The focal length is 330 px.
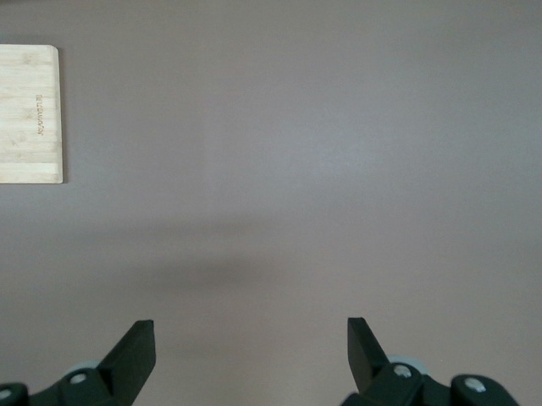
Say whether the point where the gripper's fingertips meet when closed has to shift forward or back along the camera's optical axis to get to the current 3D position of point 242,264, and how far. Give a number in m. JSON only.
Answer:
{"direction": "forward", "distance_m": 0.443}

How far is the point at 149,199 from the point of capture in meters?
0.599

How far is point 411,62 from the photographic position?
0.581 metres

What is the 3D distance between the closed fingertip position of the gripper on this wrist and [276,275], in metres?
0.451

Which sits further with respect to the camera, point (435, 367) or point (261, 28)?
point (435, 367)

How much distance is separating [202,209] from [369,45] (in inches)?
16.53

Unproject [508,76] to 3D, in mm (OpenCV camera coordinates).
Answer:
(423, -230, 583)

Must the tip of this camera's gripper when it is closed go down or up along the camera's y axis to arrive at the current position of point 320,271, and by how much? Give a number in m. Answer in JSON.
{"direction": "down", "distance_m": 0.066}

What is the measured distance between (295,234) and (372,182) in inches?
6.69

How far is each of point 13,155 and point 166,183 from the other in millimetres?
272

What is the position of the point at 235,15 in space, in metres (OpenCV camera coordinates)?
(-0.066, -0.335, 0.577)

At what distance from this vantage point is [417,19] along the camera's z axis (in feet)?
1.891

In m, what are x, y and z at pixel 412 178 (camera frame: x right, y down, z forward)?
(0.253, -0.048, 0.595)

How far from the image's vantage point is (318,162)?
0.594 meters

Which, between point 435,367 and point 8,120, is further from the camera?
point 435,367

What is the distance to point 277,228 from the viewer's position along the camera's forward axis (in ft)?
1.976

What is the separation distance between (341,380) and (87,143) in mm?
649

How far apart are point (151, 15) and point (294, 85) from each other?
0.926ft

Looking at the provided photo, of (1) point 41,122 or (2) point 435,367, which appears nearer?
(1) point 41,122

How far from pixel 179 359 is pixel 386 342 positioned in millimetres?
394

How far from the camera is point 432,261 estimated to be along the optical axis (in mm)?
606

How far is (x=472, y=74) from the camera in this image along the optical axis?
58.2cm

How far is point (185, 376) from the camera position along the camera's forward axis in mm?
622

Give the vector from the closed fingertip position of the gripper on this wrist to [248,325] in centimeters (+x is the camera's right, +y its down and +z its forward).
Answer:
(-3.5, 16.8, 45.1)

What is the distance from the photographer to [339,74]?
58.3 centimetres
